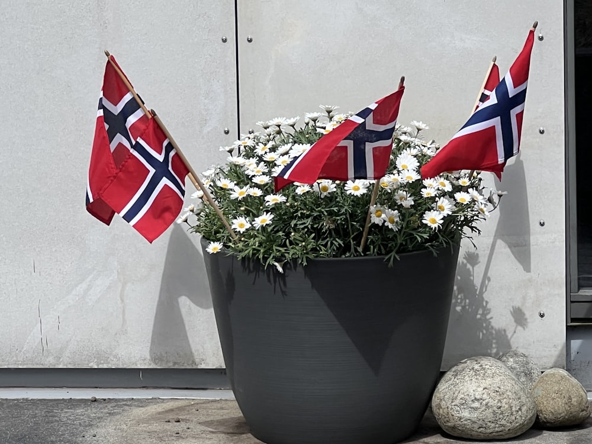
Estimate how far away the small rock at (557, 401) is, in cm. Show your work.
Edge pixels: (560, 368), (560, 427)
True size ~ 27.4 cm
Size in the image = 427 - 368 = 59 px
Focal length ~ 820 px
Depth = focal length * true size / size in the image = 820 * 27.4 / 59 = 380.8 cm
